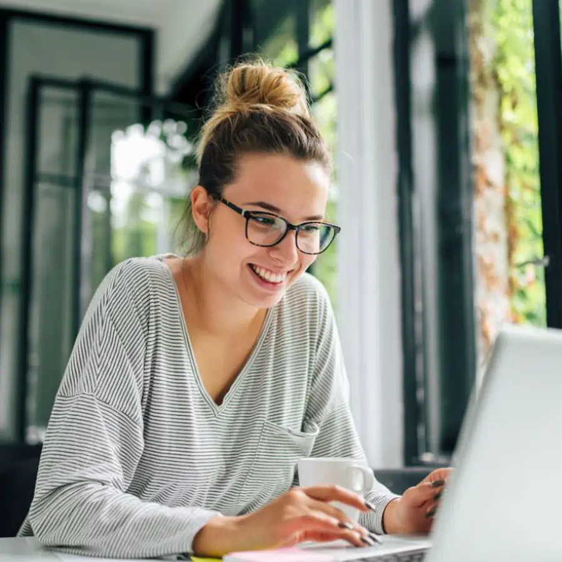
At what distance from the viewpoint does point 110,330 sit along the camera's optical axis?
1.18 metres

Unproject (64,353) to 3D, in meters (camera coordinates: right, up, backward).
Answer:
(-1.27, -0.42, -4.70)

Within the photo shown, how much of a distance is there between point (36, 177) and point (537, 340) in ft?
14.4

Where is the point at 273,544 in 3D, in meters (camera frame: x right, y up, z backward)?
(-0.01, -0.28, -0.86)

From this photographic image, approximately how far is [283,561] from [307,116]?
87 cm

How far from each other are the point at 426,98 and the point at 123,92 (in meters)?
2.31

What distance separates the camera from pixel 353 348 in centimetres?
274

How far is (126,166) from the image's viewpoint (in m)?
4.87

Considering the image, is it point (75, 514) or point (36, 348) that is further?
point (36, 348)

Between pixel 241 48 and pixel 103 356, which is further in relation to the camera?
pixel 241 48

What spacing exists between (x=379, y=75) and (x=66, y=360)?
274 cm

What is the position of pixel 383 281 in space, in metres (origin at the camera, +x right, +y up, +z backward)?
(0.35, 0.00, -2.73)

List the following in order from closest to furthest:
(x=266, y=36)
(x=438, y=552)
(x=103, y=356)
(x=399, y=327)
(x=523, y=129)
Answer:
(x=438, y=552)
(x=103, y=356)
(x=523, y=129)
(x=399, y=327)
(x=266, y=36)

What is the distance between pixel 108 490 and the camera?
1028 mm

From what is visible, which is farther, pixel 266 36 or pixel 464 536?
pixel 266 36

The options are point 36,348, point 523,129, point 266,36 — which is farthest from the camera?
point 36,348

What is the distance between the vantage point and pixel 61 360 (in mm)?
4703

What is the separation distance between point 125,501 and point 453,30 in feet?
6.94

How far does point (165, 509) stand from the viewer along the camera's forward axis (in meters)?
0.96

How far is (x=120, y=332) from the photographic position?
1.19m

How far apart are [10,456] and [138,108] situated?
7.40ft

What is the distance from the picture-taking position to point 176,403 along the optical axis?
4.12 feet

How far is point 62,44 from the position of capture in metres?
5.20
